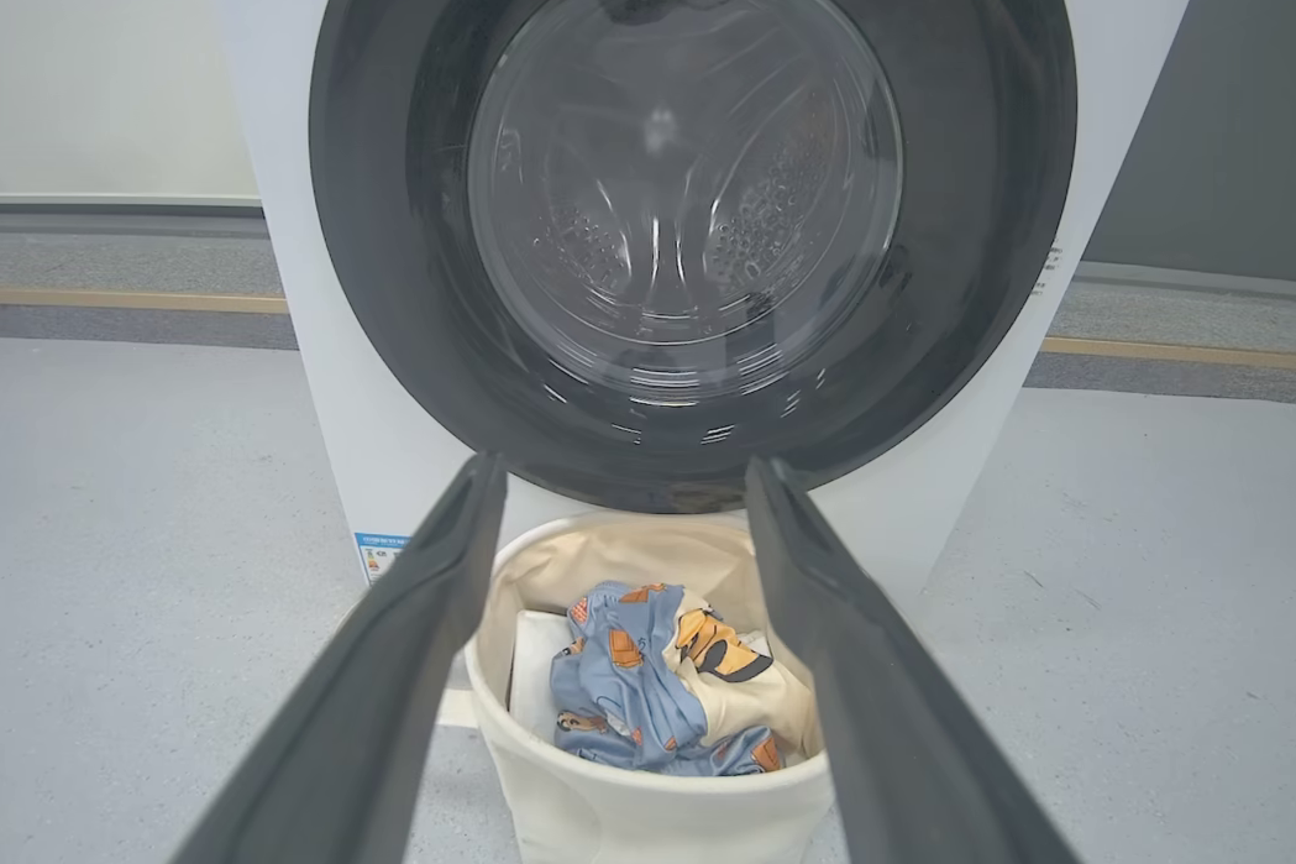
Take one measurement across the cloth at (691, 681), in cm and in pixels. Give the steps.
Physical size ≈ 17.9 cm
Edge pixels: (551, 669), (772, 688)
Apparent size = √((772 − 551)² + (688 − 669)²) = 222 px
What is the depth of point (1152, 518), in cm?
91.6
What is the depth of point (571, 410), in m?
0.50
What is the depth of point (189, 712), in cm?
61.6
